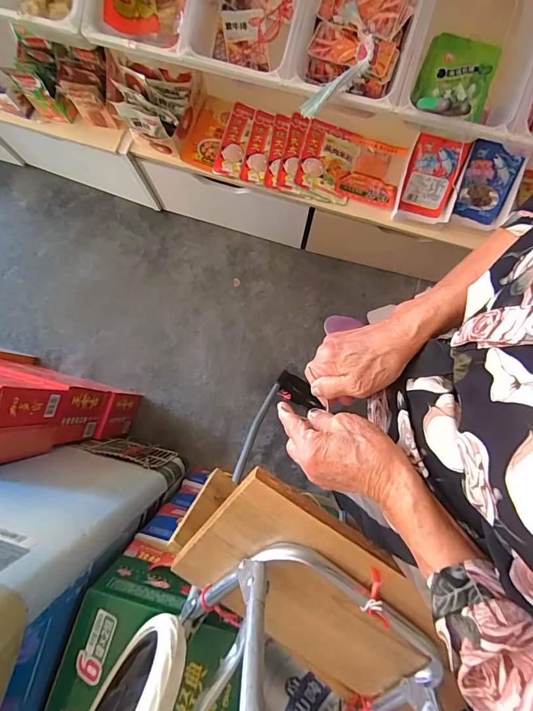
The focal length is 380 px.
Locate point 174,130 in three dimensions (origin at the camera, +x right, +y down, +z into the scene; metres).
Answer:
(-0.218, -0.534, 0.847)

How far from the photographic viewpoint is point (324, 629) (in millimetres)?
443

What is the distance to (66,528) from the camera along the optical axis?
19.77 inches

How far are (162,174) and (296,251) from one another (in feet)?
1.544

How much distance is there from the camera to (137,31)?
74.0 cm

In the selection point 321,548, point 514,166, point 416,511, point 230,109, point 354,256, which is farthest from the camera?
point 354,256

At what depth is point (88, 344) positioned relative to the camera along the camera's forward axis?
1224 mm

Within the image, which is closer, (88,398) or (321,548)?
(321,548)

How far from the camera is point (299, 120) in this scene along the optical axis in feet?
2.890

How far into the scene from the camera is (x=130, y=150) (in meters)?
0.921

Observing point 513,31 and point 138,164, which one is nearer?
point 513,31

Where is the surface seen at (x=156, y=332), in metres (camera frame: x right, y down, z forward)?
(-0.354, -0.082, 1.227)

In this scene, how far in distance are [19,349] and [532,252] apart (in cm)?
136.6

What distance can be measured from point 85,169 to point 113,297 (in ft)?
1.372

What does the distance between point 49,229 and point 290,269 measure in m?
0.828

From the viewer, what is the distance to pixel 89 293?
4.099 ft

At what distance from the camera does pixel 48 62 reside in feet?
2.726

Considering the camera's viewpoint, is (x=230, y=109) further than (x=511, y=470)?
Yes

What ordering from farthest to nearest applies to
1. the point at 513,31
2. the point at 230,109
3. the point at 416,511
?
the point at 230,109
the point at 513,31
the point at 416,511

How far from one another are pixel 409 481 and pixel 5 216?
150.4 centimetres

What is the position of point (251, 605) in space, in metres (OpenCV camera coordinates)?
(-0.012, 0.211, 0.347)

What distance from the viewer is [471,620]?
250 mm

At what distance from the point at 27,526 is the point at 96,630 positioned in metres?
0.141
